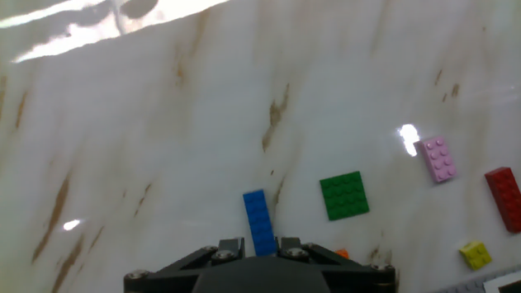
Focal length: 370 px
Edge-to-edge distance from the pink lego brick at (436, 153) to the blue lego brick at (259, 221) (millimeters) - 125 mm
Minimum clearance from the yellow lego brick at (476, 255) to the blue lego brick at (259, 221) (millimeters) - 142 mm
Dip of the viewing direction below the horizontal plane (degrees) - 89 degrees
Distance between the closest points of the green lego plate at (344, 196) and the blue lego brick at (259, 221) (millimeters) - 44 mm
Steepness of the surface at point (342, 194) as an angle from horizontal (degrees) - 1 degree
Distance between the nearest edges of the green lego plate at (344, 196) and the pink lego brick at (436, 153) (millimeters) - 50 mm
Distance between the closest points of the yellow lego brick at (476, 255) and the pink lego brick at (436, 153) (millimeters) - 53 mm
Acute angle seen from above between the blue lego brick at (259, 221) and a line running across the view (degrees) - 77 degrees
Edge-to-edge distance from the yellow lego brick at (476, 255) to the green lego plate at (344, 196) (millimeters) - 76 mm
